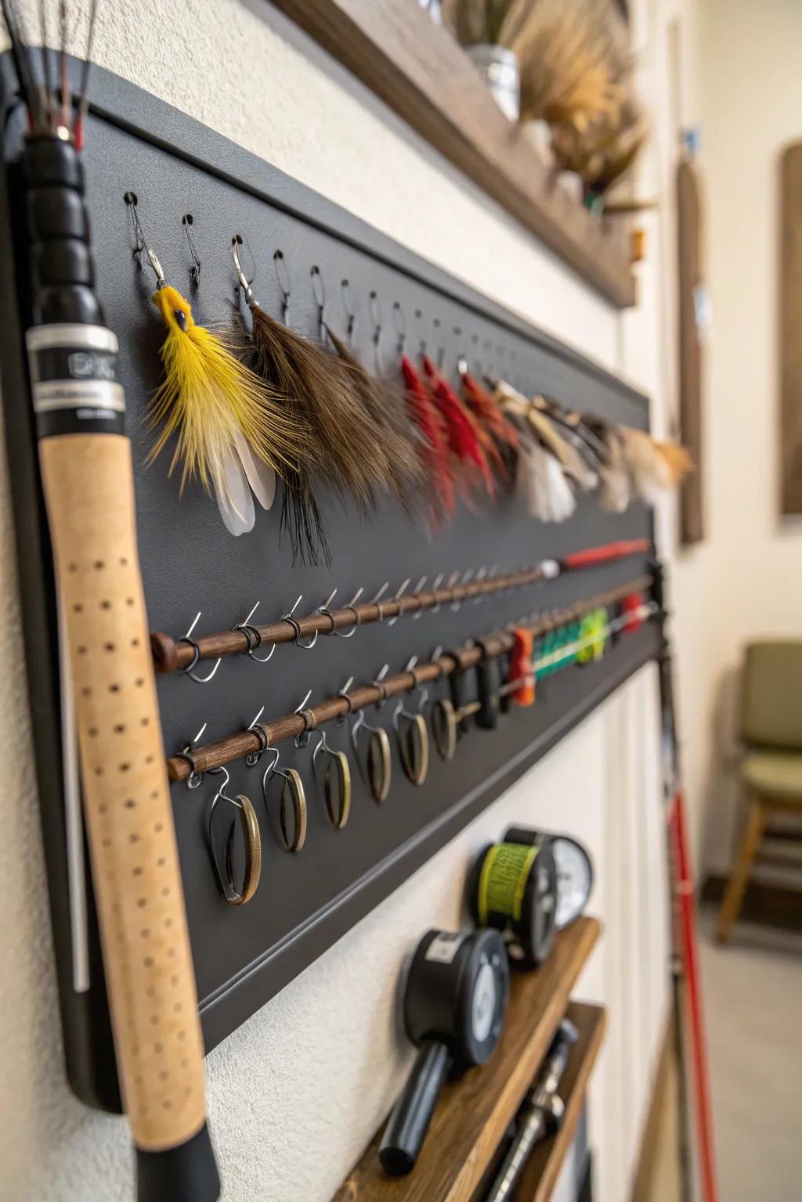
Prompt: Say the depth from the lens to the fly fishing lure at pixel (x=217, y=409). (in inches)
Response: 15.5

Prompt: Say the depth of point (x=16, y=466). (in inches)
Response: 14.0

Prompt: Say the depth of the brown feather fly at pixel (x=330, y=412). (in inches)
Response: 17.0

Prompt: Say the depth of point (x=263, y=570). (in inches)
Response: 17.7

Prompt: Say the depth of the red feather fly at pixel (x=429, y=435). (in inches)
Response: 21.4

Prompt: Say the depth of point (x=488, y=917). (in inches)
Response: 26.5

